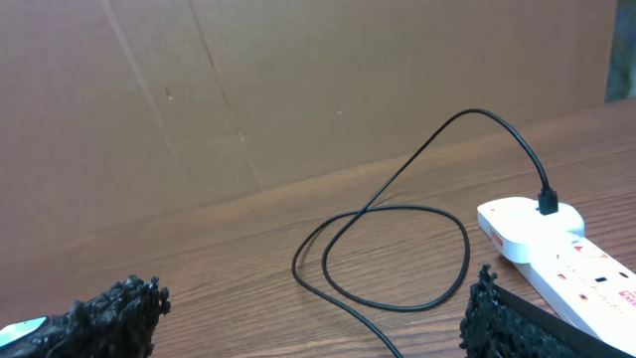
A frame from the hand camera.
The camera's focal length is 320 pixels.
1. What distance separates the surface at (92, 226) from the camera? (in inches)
about 27.7 in
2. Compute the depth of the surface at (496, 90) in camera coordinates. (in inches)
about 22.6 in
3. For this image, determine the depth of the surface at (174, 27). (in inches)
about 21.4 in
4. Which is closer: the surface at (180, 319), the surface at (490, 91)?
the surface at (180, 319)
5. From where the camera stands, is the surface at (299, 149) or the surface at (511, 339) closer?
the surface at (511, 339)
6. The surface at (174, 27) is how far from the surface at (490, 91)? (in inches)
about 22.2 in
